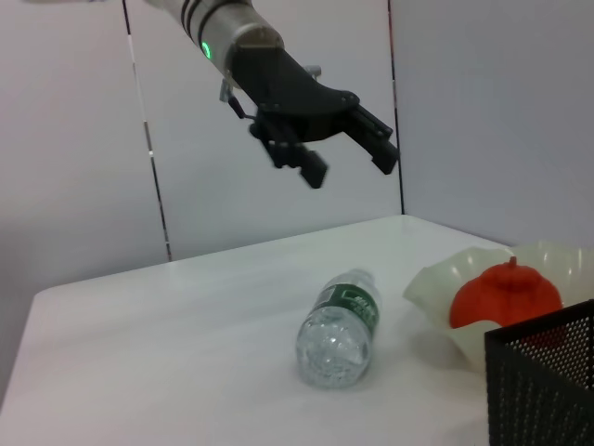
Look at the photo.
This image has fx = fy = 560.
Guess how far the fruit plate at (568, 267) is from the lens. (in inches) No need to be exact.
Roughly 21 inches

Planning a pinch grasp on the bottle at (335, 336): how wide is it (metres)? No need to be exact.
Roughly 0.06 metres

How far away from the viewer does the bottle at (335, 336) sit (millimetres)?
Roughly 436 millimetres

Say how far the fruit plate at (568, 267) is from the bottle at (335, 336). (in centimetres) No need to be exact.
Roughly 25 centimetres

